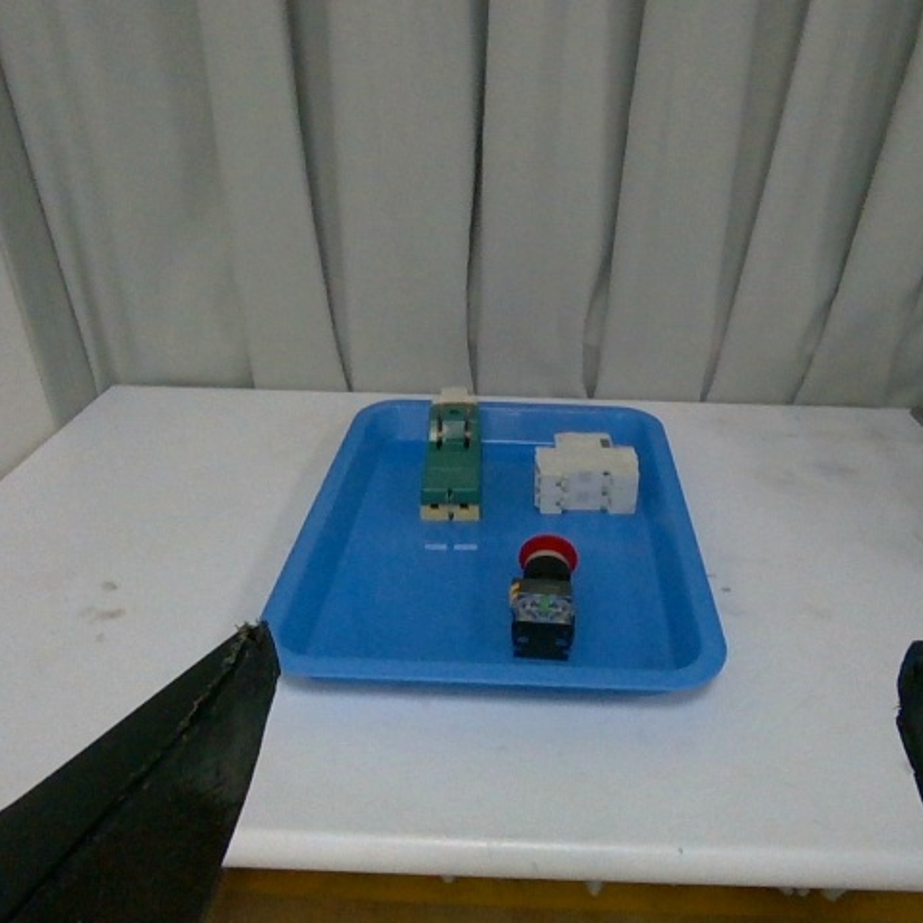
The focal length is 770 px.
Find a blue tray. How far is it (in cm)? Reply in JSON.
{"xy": [387, 597], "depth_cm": 50.4}
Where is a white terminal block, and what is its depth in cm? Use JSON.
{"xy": [585, 472], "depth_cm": 57.5}
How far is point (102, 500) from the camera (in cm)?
59.9
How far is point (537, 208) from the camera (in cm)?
62.7
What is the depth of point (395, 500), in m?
0.603
